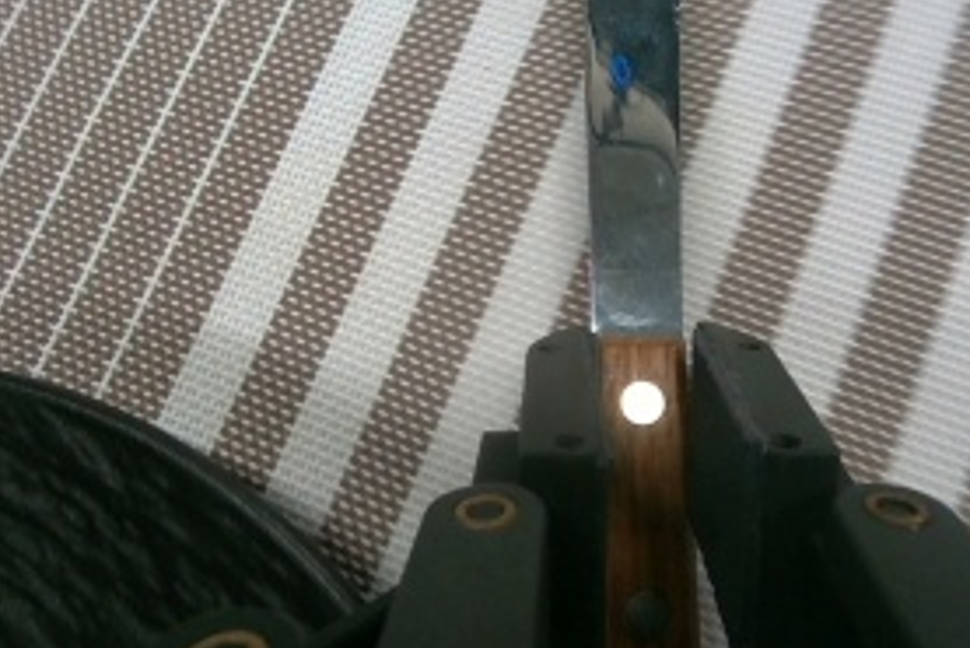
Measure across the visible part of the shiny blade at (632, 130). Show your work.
True span ≈ 1.1 cm
Edge pixels: (590, 131), (677, 130)
Span in pixels = √((677 - 590)² + (131 - 130)²) = 87 px
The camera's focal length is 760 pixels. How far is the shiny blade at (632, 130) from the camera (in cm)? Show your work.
Depth = focal length · true span / span in pixels = 760 · 1.1 / 87 = 9.6 cm
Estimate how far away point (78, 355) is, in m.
0.131
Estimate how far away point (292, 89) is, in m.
0.137
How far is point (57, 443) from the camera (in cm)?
10.5
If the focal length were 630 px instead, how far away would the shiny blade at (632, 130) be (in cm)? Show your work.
Depth = focal length · true span / span in pixels = 630 · 1.1 / 87 = 8.0 cm
